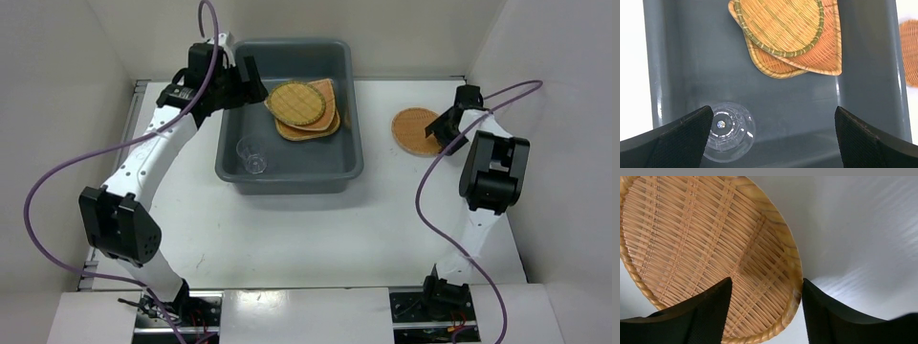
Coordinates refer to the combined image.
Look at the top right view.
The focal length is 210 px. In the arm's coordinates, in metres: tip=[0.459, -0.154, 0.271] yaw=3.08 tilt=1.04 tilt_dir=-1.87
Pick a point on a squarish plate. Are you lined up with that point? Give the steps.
Squarish plate: at (827, 19)
Spot straight below the gripper: (726, 109)
Error right in the picture ≈ 0.187 m
Error up in the picture ≈ 0.180 m
Picture right, in the arm's axes = (cos(yaw), sin(yaw)) = (cos(3.08), sin(3.08)) = (-0.998, 0.062)
Picture up, in the arm's axes = (-sin(yaw), cos(yaw)) = (-0.062, -0.998)
Move = error right × picture right + error up × picture up = 0.187 × (-0.998, 0.062) + 0.180 × (-0.062, -0.998) = (-0.198, -0.168) m
New position = tip + move = (0.459, -0.154) + (-0.198, -0.168) = (0.261, -0.322) m
Distance to move = √((-0.198)² + (-0.168)²) = 0.260 m
Lined up (within 0.02 m)? 0.260 ≥ 0.02, so no
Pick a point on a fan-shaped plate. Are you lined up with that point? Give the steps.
Fan-shaped plate: at (770, 65)
Spot straight below the gripper: (726, 109)
Error right in the picture ≈ 0.077 m
Error up in the picture ≈ 0.081 m
Picture right, in the arm's axes = (cos(yaw), sin(yaw)) = (cos(3.08), sin(3.08)) = (-0.998, 0.062)
Picture up, in the arm's axes = (-sin(yaw), cos(yaw)) = (-0.062, -0.998)
Move = error right × picture right + error up × picture up = 0.077 × (-0.998, 0.062) + 0.081 × (-0.062, -0.998) = (-0.082, -0.076) m
New position = tip + move = (0.459, -0.154) + (-0.082, -0.076) = (0.377, -0.230) m
Distance to move = √((-0.082)² + (-0.076)²) = 0.112 m
Lined up (within 0.02 m)? 0.112 ≥ 0.02, so no
